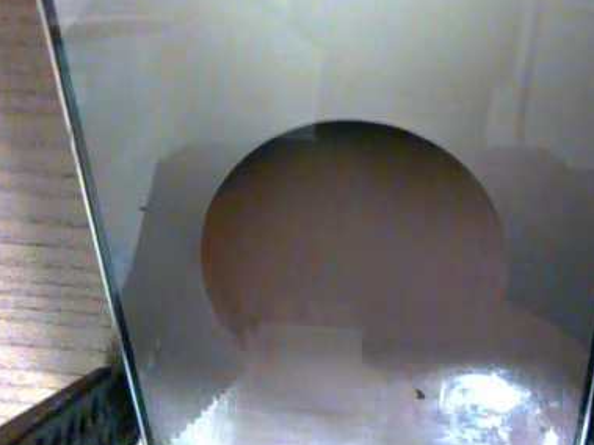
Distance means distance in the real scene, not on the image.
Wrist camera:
What's the straight distance from the spot at pixel x=550, y=217 over to the spot at pixel x=304, y=243? Answer in a sentence.
Answer: Between the spot at pixel x=550, y=217 and the spot at pixel x=304, y=243, the distance is 0.04 m.
I'd like the distance from the camera to the spot at pixel x=554, y=138. Answer in a sentence.
Answer: As far as I can tell, the spot at pixel x=554, y=138 is 0.07 m from the camera.
How far is the spot at pixel x=232, y=231 to the spot at pixel x=328, y=140? Answer in a sentence.
Answer: The actual distance between the spot at pixel x=232, y=231 and the spot at pixel x=328, y=140 is close to 0.02 m.
distance from camera to the spot at pixel x=328, y=140? Answer in a sentence.
Answer: As far as I can tell, the spot at pixel x=328, y=140 is 0.07 m from the camera.
So how far away from us is the spot at pixel x=550, y=217 in this picture? Answer in a sentence.
Answer: From the viewpoint of this photo, the spot at pixel x=550, y=217 is 0.07 m away.
Depth of the spot at pixel x=7, y=135 from the viewer? Answer in a sentence.
Answer: Measured from the camera, the spot at pixel x=7, y=135 is 0.09 m away.
How far is the spot at pixel x=7, y=135 away from the spot at pixel x=554, y=138? Answer in a sentence.
Answer: distance from the spot at pixel x=7, y=135 to the spot at pixel x=554, y=138 is roughly 0.08 m
Guess how far the spot at pixel x=232, y=231 is from the lens. Answer in a sentence.
Answer: In this image, the depth of the spot at pixel x=232, y=231 is roughly 0.08 m.
